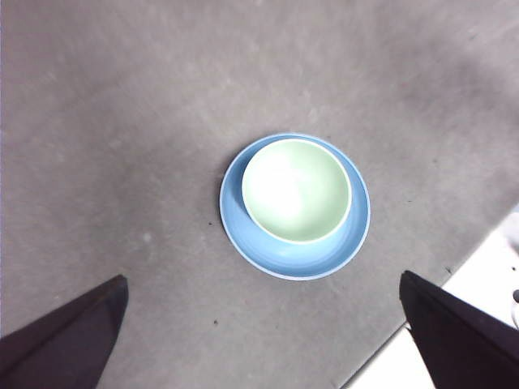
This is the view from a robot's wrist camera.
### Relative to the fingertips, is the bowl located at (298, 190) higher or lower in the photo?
The bowl located at (298, 190) is higher in the photo.

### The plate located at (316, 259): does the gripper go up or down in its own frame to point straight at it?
It's down.

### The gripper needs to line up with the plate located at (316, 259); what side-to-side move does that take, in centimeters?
Roughly 6.5 centimetres to the right for the plate.

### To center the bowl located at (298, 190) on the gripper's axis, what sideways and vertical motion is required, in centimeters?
The gripper should go 4.3 centimetres to the right and 9.9 centimetres down.

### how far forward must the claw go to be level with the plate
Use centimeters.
The plate: 31.0 centimetres.

